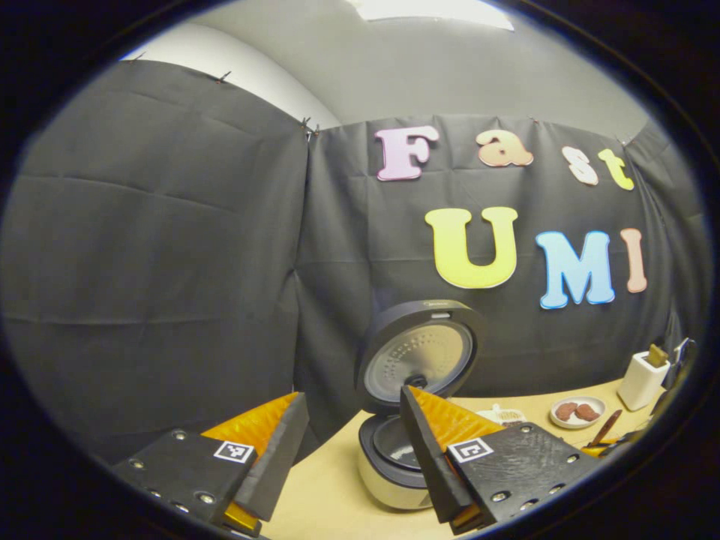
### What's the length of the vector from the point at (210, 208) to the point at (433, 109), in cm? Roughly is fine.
271 centimetres

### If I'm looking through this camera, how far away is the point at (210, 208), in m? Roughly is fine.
0.64 metres

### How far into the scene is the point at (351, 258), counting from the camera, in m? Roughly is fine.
0.91 metres

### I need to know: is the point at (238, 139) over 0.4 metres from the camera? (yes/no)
yes

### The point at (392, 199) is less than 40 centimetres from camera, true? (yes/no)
no

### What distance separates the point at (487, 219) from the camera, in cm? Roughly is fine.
77 centimetres

